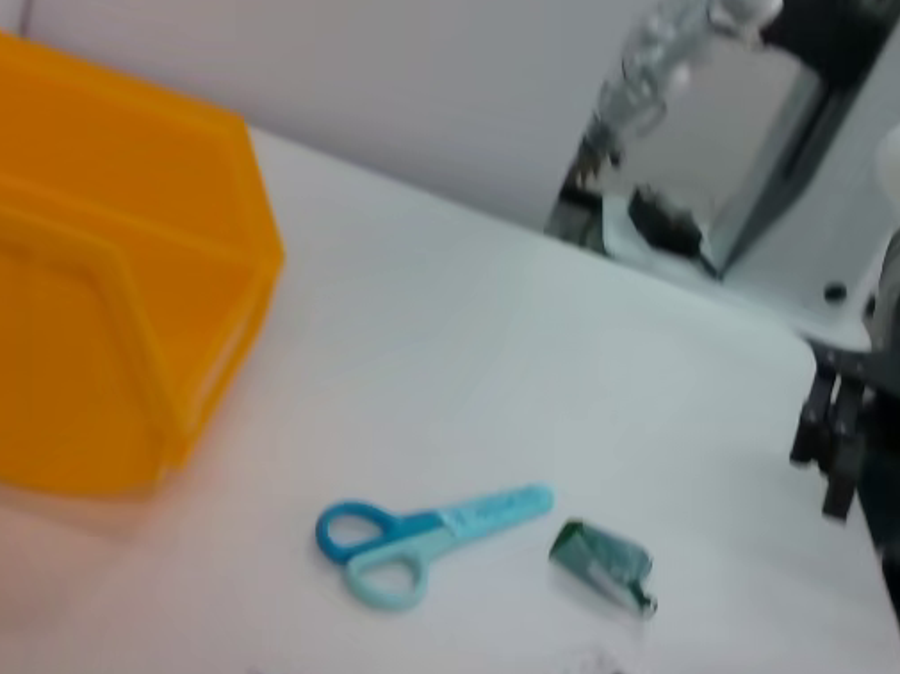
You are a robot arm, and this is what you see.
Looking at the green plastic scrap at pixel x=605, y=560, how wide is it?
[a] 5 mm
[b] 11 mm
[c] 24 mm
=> [c]
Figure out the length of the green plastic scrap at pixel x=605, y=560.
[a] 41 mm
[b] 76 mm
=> [a]
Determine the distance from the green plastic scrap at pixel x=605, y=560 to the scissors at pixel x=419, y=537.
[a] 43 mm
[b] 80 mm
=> [b]
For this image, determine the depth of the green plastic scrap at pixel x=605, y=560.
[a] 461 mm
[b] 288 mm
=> [a]
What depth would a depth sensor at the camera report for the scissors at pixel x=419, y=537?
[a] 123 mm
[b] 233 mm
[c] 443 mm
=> [c]
